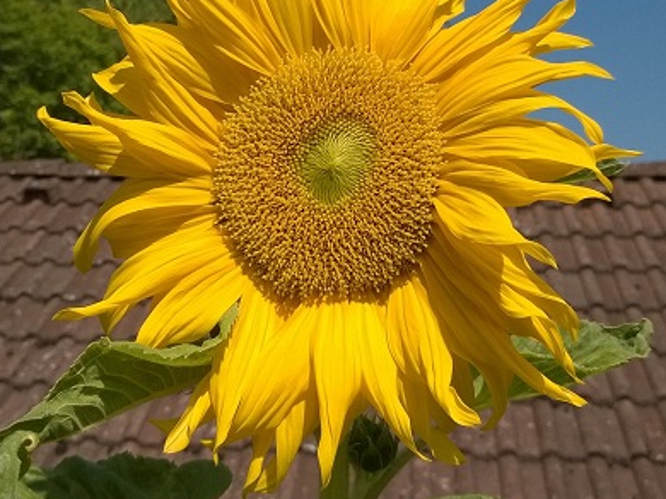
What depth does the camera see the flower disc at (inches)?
Approximately 30 in.
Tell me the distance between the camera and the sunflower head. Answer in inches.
Approximately 30 in.
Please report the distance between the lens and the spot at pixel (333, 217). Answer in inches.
Approximately 30 in.
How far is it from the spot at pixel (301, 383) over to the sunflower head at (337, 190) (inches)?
Approximately 4 in.
